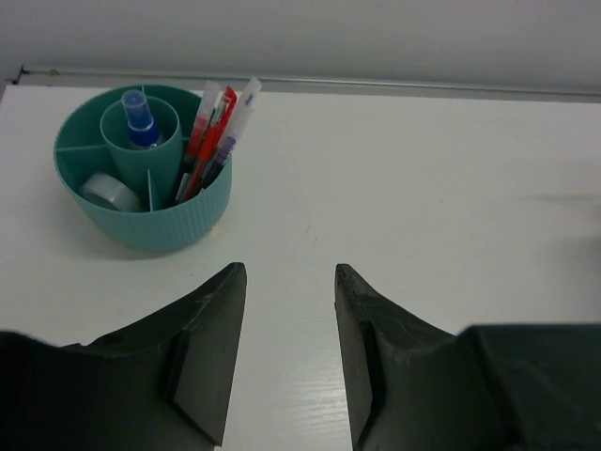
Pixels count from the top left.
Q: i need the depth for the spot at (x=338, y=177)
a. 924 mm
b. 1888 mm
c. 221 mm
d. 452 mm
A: d
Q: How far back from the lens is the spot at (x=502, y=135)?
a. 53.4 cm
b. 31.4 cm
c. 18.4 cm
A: a
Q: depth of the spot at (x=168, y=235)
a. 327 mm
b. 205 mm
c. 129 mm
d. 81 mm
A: a
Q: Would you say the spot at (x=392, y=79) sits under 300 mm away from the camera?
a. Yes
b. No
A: b
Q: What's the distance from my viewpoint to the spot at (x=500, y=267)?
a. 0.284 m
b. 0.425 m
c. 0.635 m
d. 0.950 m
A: b
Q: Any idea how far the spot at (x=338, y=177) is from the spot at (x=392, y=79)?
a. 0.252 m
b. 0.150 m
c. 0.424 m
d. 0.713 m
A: a
